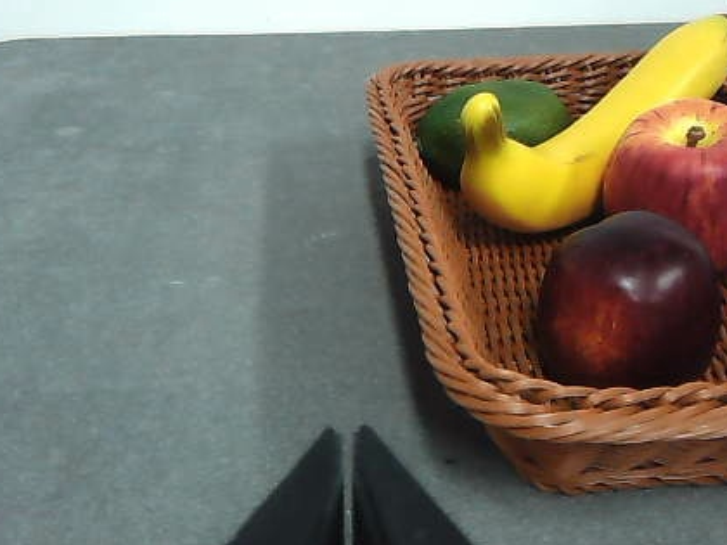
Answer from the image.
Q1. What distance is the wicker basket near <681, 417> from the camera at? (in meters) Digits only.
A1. 0.212

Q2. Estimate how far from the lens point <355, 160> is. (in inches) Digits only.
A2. 18.8

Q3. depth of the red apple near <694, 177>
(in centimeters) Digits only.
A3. 31.4

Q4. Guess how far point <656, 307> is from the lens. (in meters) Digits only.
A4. 0.264

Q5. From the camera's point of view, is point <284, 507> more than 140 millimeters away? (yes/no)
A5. No.

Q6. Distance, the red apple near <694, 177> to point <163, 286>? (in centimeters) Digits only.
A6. 23.4

